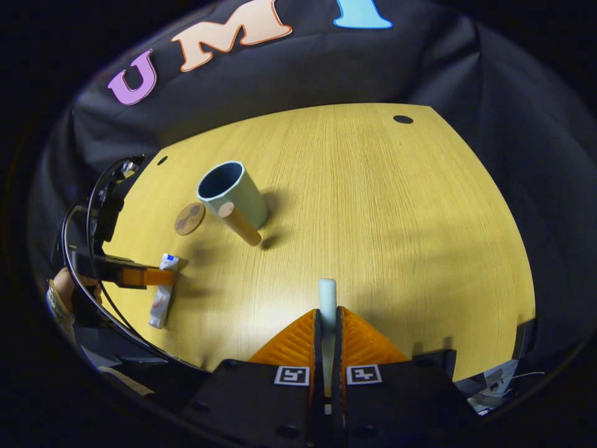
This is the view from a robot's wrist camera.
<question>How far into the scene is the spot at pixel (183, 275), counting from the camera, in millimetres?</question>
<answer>About 295 mm.</answer>
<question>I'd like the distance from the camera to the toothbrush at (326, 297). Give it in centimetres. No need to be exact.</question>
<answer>Close to 12 cm.</answer>
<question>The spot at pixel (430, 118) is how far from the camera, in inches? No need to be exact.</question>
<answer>Close to 15 in.</answer>
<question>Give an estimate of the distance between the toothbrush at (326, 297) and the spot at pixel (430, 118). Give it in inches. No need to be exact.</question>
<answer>Roughly 22 in in a straight line.</answer>
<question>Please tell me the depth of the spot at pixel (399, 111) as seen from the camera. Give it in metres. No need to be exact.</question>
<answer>It's roughly 0.42 m from the lens.</answer>
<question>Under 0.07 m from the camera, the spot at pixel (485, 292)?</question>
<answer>No</answer>
